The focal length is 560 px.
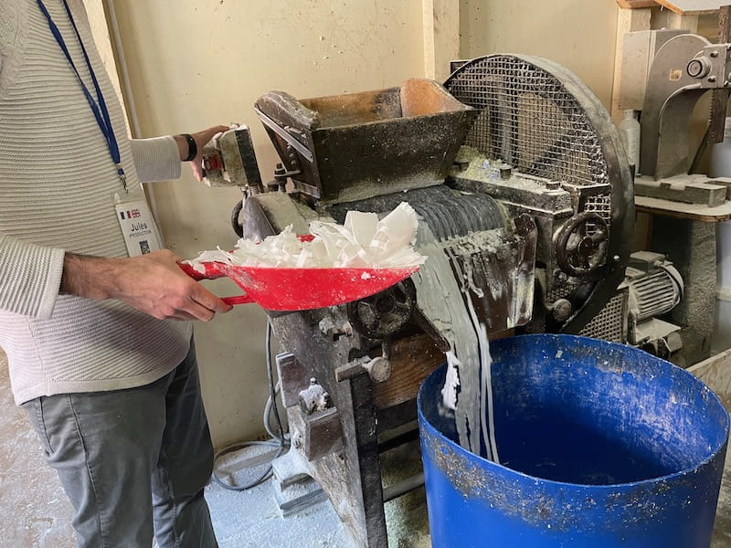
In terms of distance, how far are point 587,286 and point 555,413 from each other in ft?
1.05

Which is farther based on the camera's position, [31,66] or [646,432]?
[646,432]

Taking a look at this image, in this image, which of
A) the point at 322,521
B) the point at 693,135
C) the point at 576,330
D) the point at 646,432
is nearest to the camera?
the point at 646,432

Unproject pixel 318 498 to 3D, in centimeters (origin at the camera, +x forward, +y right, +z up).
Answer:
(179, -15, -71)

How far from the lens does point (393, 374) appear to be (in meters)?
1.29

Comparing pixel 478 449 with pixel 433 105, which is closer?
pixel 478 449

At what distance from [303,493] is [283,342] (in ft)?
1.85

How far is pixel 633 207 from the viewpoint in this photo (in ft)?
4.24

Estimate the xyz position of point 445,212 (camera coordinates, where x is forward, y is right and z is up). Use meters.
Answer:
(1.28, 0.18, 0.14)

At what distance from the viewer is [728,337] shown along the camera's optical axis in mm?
2328

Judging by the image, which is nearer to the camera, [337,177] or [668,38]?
[337,177]

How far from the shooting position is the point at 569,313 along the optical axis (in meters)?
1.38

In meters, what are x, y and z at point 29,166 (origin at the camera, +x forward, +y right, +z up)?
(0.94, -0.56, 0.18)

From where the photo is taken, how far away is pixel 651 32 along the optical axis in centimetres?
228

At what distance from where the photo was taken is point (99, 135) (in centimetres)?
107

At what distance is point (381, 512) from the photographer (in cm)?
129

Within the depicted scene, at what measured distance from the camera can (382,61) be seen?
6.31ft

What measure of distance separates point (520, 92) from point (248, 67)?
856 mm

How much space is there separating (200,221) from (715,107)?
184 cm

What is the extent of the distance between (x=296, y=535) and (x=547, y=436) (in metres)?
0.85

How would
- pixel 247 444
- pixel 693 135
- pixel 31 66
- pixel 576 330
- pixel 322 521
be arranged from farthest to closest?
1. pixel 693 135
2. pixel 247 444
3. pixel 322 521
4. pixel 576 330
5. pixel 31 66

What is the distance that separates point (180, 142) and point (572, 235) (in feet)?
3.35

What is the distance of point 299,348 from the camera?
4.50 feet
